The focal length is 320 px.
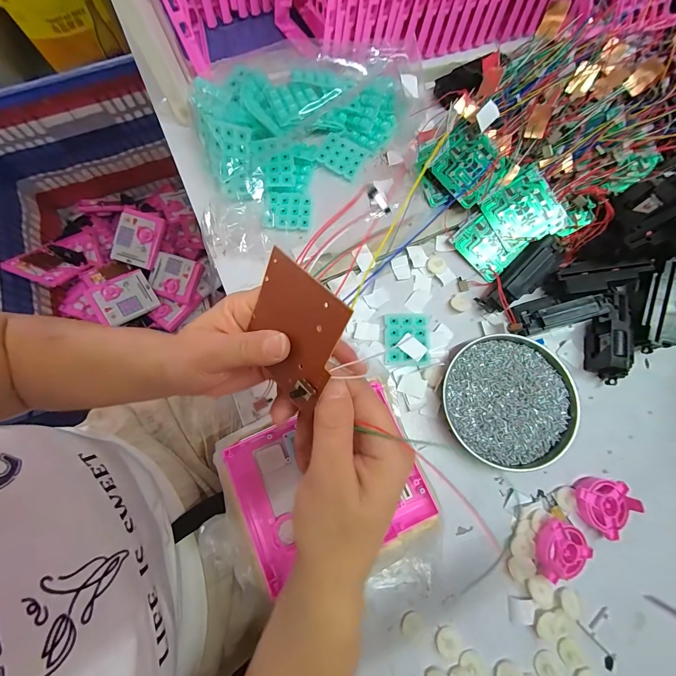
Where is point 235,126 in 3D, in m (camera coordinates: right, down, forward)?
(-0.115, -0.238, 0.361)

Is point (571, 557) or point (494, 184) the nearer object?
point (571, 557)

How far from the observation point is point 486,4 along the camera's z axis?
1.298 feet

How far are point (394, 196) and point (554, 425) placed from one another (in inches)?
12.50

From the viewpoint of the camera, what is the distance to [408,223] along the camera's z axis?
0.399 m

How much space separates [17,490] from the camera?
0.189 metres

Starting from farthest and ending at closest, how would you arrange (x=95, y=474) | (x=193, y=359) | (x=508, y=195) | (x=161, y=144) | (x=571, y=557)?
(x=161, y=144), (x=508, y=195), (x=571, y=557), (x=95, y=474), (x=193, y=359)

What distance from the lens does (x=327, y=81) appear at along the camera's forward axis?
0.394 meters

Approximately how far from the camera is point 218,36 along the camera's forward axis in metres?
0.474

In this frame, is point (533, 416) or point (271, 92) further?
point (271, 92)

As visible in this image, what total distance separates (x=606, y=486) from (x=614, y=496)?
1.0cm

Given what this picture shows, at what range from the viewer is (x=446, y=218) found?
0.398 metres

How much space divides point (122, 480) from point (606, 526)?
446 mm

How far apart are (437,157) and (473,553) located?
0.428 metres

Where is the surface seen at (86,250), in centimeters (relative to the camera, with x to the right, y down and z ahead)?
(-78.5, -27.3, 100.3)

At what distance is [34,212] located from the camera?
102.2 cm

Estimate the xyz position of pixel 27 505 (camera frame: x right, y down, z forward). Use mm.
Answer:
(-182, 98, 188)

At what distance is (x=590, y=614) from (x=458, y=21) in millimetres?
676

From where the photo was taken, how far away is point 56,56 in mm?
1199

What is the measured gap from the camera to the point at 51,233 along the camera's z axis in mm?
1074

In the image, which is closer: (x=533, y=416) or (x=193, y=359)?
(x=193, y=359)

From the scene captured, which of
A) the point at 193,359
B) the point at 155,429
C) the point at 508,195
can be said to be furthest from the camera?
the point at 155,429

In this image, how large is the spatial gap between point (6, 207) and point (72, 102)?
36.1 cm
